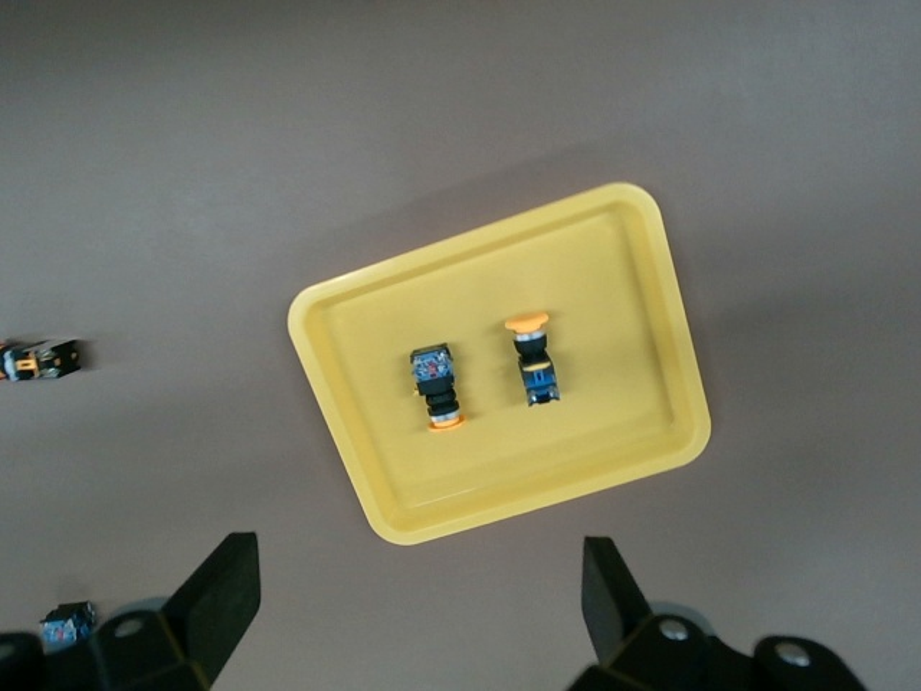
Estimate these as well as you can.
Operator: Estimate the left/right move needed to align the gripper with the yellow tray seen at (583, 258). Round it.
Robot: It comes to 12cm right.
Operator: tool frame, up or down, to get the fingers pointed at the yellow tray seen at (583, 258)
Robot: The gripper should go up.
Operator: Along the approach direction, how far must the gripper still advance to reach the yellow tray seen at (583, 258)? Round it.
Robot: Around 35cm to go.
